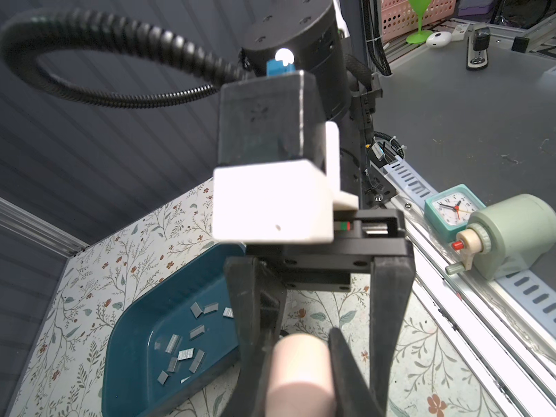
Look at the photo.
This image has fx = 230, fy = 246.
<question>Which is closer to the camera if you compare pixel (419,208) and pixel (421,78)?
A) pixel (419,208) B) pixel (421,78)</question>
<answer>A)</answer>
<question>Which is closer to the camera if you compare pixel (132,172) and pixel (58,395)?
A) pixel (58,395) B) pixel (132,172)</question>
<answer>A)</answer>
<question>Which is closer to the camera if you compare pixel (69,170) and pixel (285,28)?
A) pixel (69,170) B) pixel (285,28)</question>
<answer>B)</answer>
<question>From where this photo was taken, how far away is pixel (68,291)?
A) 43.8 inches B) 24.2 inches</question>
<answer>B)</answer>
